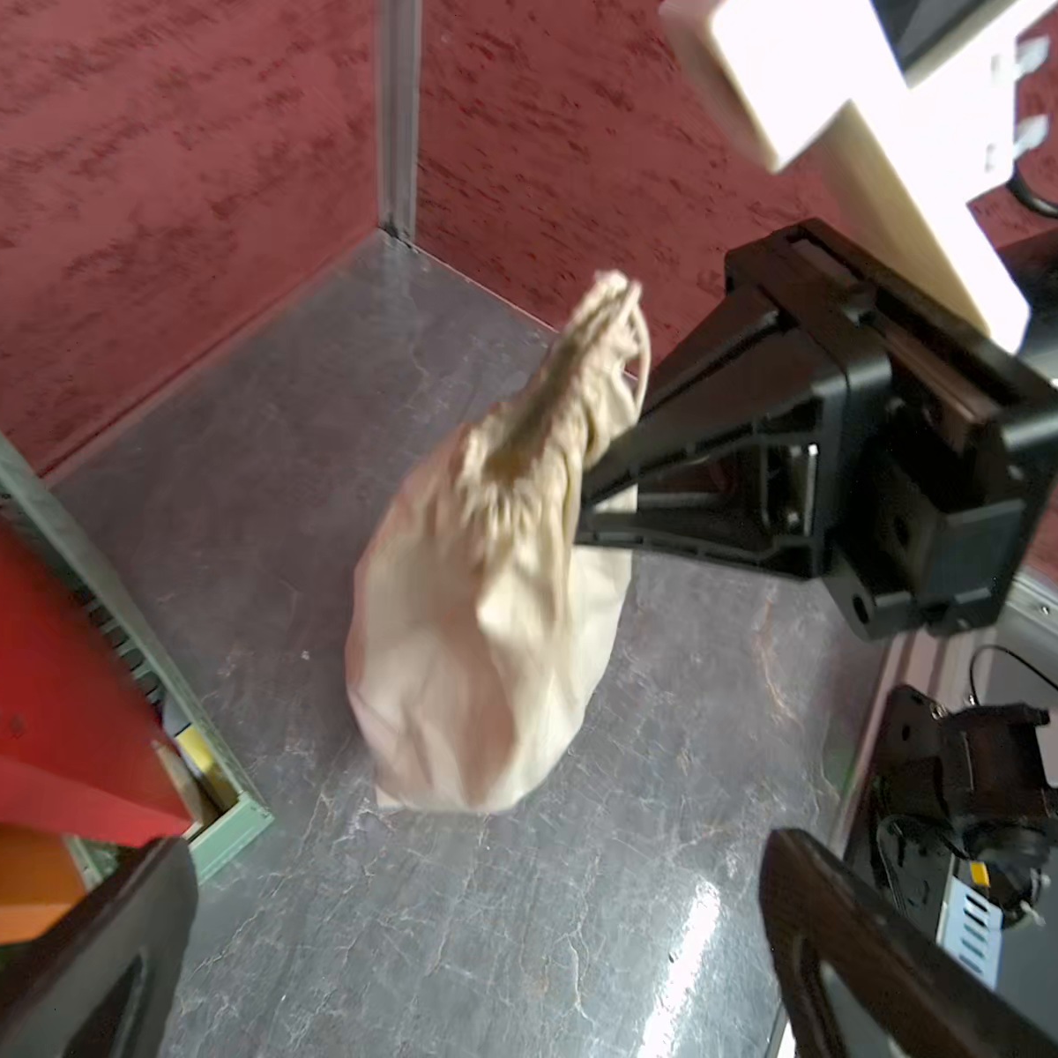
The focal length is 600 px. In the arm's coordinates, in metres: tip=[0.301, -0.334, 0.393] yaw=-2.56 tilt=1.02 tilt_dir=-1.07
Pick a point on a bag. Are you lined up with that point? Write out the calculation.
Bag: at (486, 607)
Going straight down, the gripper lands at: (412, 904)
Offset right in the picture ≈ 0.005 m
Offset up in the picture ≈ 0.053 m
Picture right, in the arm's axes = (cos(yaw), sin(yaw)) = (cos(-2.56), sin(-2.56)) = (-0.836, -0.549)
Picture up, in the arm's axes = (-sin(yaw), cos(yaw)) = (0.549, -0.836)
Move = offset right × picture right + offset up × picture up = 0.005 × (-0.836, -0.549) + 0.053 × (0.549, -0.836) = (0.025, -0.047) m
Goal = tip + move = (0.301, -0.334) + (0.025, -0.047) = (0.326, -0.381) m
Length of the move = √(0.025² + (-0.047)²) = 0.053 m
Lined up (within 0.02 m)? 0.053 ≥ 0.02, so no
